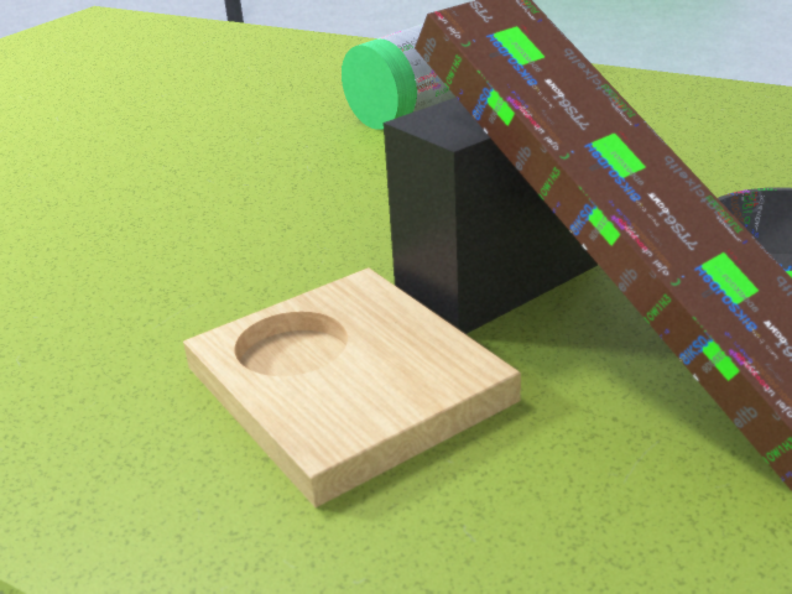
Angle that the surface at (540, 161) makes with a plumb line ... 0 degrees
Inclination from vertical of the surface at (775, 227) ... 38 degrees
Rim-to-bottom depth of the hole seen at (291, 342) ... 0.9 cm
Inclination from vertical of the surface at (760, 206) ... 17 degrees
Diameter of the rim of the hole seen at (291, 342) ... 4.2 cm
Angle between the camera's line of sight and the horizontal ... 32 degrees
